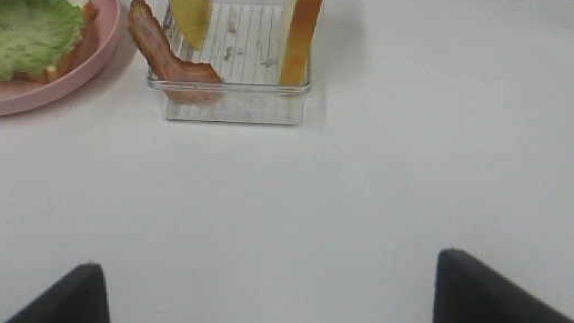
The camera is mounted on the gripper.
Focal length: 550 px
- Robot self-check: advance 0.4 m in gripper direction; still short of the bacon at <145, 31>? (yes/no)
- no
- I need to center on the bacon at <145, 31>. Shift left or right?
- Left, I think.
